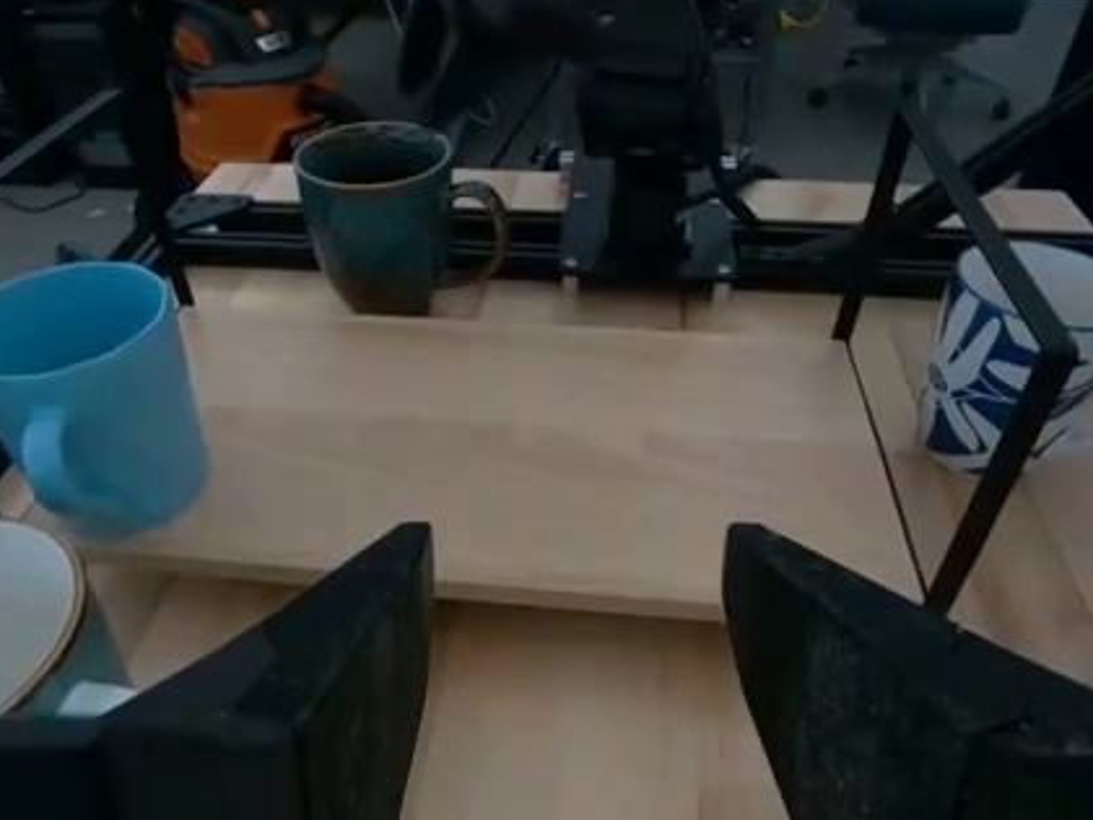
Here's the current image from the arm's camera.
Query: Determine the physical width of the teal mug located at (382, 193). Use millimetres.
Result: 99
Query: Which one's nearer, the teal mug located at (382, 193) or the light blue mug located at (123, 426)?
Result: light blue mug
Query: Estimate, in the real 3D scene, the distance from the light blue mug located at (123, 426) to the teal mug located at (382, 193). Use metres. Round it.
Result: 0.23
